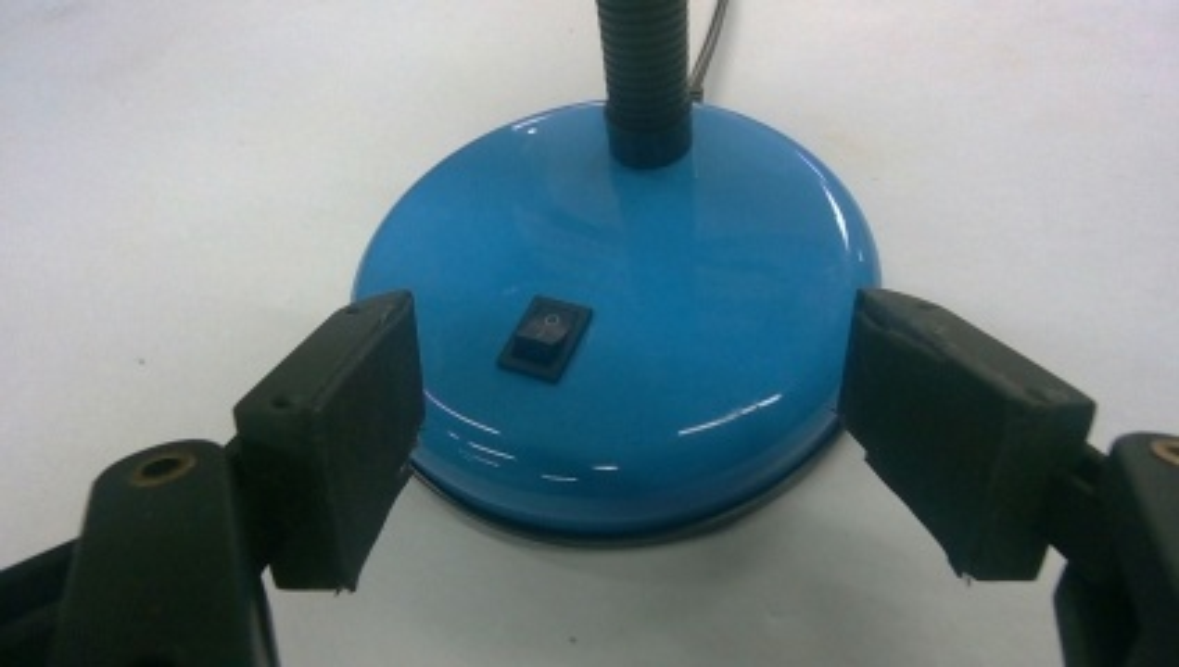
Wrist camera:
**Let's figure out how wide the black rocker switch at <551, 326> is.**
Approx. 14 millimetres

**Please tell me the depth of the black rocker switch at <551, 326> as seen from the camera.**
Approx. 139 millimetres

